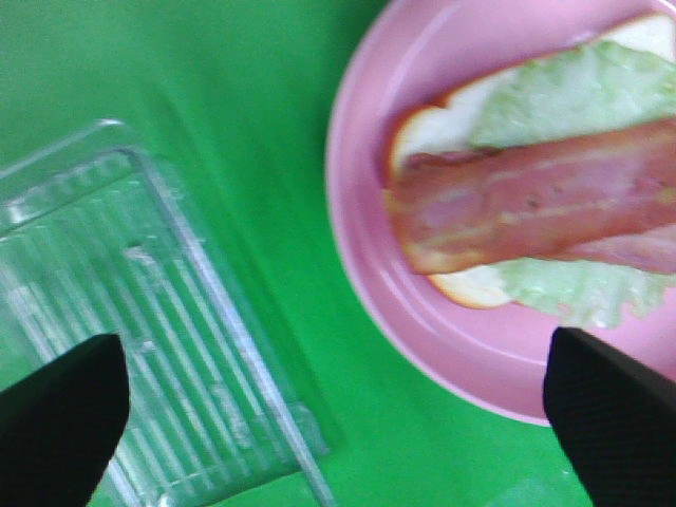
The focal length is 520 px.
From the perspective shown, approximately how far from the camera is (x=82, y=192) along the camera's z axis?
0.885ft

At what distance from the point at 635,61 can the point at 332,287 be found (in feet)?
0.568

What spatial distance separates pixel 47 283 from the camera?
0.278 m

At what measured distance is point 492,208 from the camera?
0.232 meters

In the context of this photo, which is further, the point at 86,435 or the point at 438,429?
the point at 438,429

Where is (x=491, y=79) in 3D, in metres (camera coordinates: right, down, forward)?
(0.070, -0.068, 0.237)

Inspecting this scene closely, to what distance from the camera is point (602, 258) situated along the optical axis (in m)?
0.231

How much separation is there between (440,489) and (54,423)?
24.8cm

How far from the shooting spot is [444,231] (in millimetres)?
237

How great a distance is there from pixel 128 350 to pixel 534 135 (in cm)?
23.1

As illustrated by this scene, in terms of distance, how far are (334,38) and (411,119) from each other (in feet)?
0.187

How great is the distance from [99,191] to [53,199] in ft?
0.085

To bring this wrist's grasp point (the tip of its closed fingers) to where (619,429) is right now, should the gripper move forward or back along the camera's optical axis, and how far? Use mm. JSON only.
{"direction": "back", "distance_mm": 26}

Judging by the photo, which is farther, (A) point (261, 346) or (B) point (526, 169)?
(A) point (261, 346)

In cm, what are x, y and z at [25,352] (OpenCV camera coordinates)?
(-16.8, 6.6, 28.5)

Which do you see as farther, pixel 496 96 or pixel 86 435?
pixel 496 96

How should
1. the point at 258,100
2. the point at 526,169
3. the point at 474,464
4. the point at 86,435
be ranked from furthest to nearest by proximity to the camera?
the point at 474,464 → the point at 258,100 → the point at 526,169 → the point at 86,435

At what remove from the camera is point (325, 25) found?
0.252m

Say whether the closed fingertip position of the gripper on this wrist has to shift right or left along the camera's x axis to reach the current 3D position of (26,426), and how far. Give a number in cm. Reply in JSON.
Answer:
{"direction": "left", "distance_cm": 4.9}

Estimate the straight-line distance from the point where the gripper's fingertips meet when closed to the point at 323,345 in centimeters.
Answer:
16.0

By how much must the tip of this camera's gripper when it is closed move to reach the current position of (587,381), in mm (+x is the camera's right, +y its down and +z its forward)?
(50, -2, -17)

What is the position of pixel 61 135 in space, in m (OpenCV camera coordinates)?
(-0.139, -0.048, 0.266)

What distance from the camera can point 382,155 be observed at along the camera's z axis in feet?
0.809

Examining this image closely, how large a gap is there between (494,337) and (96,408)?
197mm

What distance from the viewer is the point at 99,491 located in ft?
0.964

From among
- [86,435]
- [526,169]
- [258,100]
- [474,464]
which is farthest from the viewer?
[474,464]

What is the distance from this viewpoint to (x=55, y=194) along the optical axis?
27.0 centimetres
